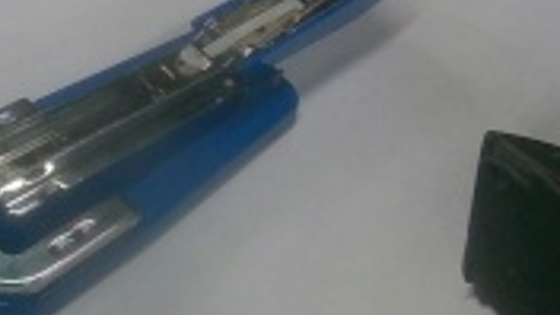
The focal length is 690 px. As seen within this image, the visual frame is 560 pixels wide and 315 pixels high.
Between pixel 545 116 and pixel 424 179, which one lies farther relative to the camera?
pixel 545 116

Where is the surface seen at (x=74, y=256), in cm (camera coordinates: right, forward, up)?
(-5.3, 17.5, -2.6)

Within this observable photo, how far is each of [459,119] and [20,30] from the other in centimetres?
16.9

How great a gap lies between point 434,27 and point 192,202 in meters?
0.156

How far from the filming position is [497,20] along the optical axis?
336 millimetres

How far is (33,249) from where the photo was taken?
0.558 ft

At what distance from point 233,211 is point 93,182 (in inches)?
2.04

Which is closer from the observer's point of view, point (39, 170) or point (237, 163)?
point (39, 170)

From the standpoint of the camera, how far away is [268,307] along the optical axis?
0.202 meters

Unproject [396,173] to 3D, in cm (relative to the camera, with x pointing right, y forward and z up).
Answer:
(3.8, 25.3, -0.5)

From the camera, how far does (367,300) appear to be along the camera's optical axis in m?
0.215

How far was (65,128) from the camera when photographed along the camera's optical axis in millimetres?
178

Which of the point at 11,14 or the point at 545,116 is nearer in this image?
the point at 11,14

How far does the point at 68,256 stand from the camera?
17.4 centimetres

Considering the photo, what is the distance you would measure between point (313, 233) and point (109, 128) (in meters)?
0.075

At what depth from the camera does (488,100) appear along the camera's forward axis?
296 millimetres

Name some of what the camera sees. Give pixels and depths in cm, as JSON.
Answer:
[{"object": "stapler", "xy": [163, 132], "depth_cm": 19.9}]

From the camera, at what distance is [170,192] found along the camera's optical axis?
20.2 centimetres
